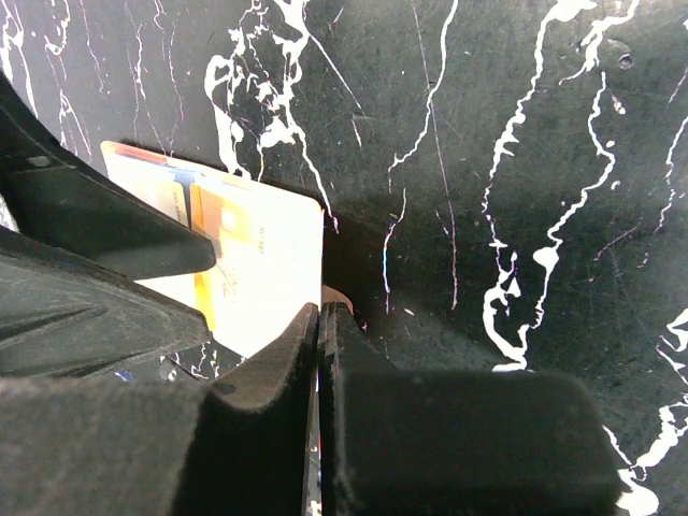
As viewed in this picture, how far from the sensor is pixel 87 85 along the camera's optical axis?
0.240 meters

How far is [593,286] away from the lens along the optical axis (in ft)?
0.409

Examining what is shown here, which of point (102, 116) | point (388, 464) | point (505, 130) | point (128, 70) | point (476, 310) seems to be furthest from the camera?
point (102, 116)

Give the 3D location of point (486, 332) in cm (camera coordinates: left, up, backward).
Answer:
(-5.1, -2.5, -15.2)

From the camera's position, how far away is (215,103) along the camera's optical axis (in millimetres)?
186

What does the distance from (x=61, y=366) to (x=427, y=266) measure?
130mm

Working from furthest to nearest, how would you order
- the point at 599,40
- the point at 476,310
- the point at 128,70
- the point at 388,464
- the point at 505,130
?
1. the point at 128,70
2. the point at 476,310
3. the point at 505,130
4. the point at 599,40
5. the point at 388,464

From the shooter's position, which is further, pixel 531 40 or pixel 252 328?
pixel 252 328

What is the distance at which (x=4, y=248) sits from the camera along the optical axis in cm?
11.5

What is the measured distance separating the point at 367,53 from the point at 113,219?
12.8 centimetres

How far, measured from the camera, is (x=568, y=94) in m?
0.110

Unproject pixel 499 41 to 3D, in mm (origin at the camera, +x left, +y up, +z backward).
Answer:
(-42, 60, -115)

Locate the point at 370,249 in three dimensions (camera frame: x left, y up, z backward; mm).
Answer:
(-10, 5, -168)

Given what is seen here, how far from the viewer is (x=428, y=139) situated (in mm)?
137

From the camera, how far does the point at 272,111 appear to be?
0.556 feet

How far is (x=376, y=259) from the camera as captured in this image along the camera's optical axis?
0.551ft

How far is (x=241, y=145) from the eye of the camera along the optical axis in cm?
18.7

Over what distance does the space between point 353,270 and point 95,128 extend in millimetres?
191

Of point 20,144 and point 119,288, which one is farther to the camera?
point 20,144

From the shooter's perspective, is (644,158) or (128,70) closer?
(644,158)

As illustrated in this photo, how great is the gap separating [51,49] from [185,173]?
0.135m

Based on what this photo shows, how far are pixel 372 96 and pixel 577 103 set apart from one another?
0.063 metres

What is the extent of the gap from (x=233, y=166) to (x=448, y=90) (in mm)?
107
